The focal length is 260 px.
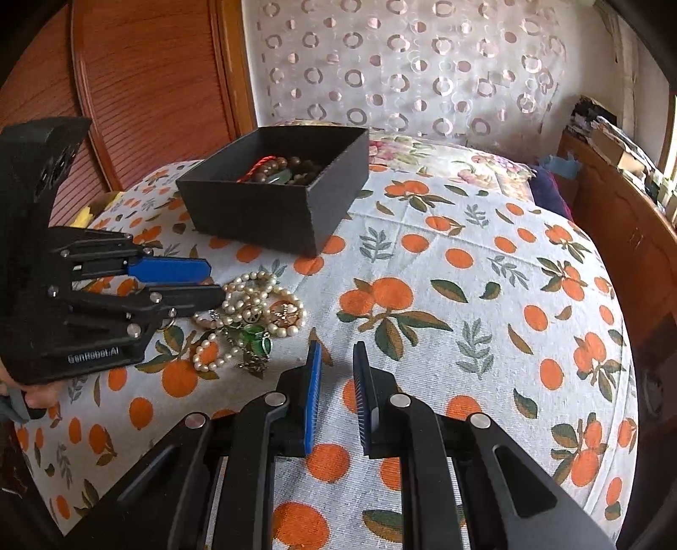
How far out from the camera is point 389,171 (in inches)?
10.25

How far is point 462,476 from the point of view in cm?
5.3

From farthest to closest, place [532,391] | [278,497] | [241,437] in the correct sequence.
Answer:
[532,391], [278,497], [241,437]

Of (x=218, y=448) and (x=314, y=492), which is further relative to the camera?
(x=314, y=492)

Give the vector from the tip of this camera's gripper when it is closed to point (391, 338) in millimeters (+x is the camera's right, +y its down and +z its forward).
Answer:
(28, -8, 8)

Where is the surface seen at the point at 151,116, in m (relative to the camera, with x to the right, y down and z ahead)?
(-0.694, -0.633, 0.629)

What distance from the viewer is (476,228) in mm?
196

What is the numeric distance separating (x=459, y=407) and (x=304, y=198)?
139 millimetres

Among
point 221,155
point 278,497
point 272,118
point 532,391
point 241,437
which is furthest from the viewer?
point 272,118

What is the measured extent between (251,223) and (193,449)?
15.2 centimetres

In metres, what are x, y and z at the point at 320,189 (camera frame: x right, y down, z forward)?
(-0.010, -0.058, 0.151)

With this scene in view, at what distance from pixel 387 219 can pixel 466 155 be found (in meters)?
1.028

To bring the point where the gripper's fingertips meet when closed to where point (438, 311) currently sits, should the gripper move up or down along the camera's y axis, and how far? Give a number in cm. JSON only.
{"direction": "up", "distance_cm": 2.1}

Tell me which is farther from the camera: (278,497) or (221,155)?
(221,155)

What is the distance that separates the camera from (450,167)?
2.801 ft

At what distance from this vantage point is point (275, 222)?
6.50 inches

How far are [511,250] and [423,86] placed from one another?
72.58 inches

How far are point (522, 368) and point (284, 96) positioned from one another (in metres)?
2.288

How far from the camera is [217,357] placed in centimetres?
13.3

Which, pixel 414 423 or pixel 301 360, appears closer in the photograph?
pixel 414 423

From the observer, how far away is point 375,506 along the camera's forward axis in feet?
0.268

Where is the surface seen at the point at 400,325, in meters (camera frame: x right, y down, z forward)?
(0.036, 0.022, 0.142)

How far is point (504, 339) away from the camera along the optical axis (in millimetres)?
130

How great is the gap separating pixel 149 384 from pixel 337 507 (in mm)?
125

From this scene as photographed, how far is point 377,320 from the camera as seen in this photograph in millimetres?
145

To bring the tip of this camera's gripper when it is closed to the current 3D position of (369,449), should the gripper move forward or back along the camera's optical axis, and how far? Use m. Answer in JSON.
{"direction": "back", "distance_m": 0.064}

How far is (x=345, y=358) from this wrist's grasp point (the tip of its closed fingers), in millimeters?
4
